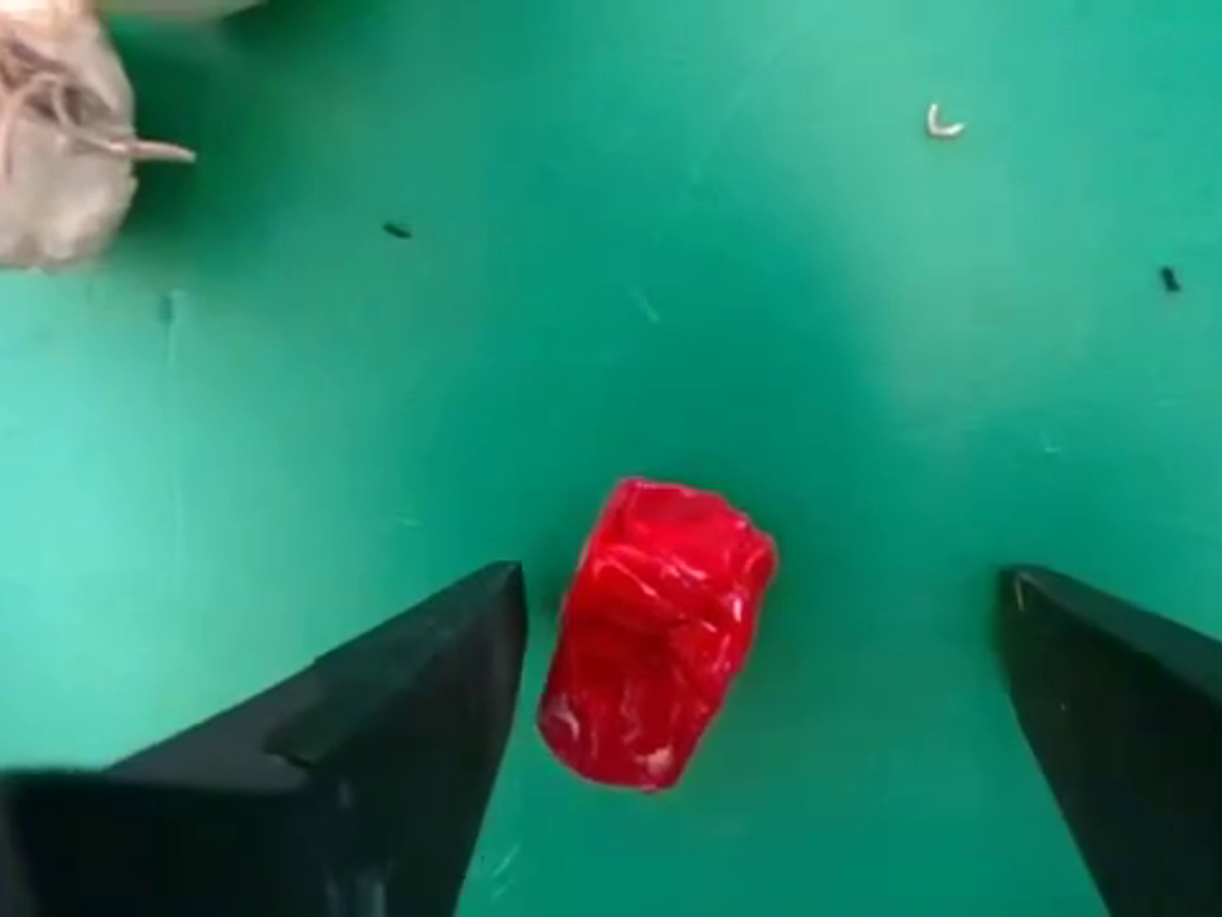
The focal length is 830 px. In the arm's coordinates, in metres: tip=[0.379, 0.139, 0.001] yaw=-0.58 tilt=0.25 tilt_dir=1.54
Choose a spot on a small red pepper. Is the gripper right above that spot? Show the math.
Small red pepper: pixel (653, 632)
Where the gripper would land: (760, 601)
Gap right in the picture ≈ -0.011 m
Gap up in the picture ≈ 0.002 m
Picture right, in the arm's axes = (cos(yaw), sin(yaw)) = (cos(-0.58), sin(-0.58)) = (0.836, -0.548)
Picture up, in the arm's axes = (-sin(yaw), cos(yaw)) = (0.548, 0.836)
Move = gap right × picture right + gap up × picture up = -0.011 × (0.836, -0.548) + 0.002 × (0.548, 0.836) = (-0.008, 0.008) m
Target = tip + move = (0.379, 0.139) + (-0.008, 0.008) = (0.371, 0.147) m
Length of the move = √((-0.008)² + 0.008²) = 0.011 m
Lined up (within 0.02 m)? 0.011 < 0.02, so yes
